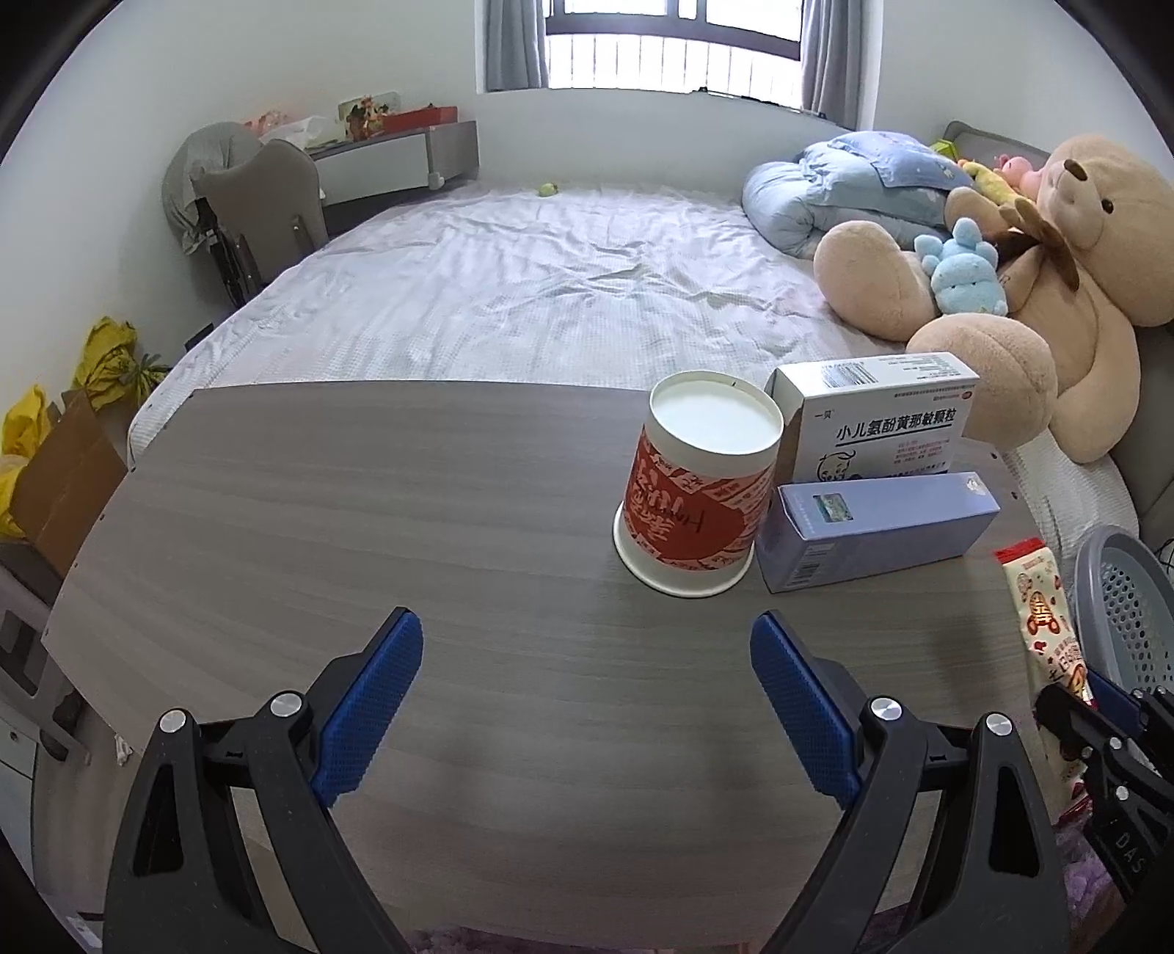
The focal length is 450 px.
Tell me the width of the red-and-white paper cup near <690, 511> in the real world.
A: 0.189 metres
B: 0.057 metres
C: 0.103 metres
B
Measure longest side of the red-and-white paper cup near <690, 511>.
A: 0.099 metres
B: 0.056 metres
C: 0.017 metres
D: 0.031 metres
A
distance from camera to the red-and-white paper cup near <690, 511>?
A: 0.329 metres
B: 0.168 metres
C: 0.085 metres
B
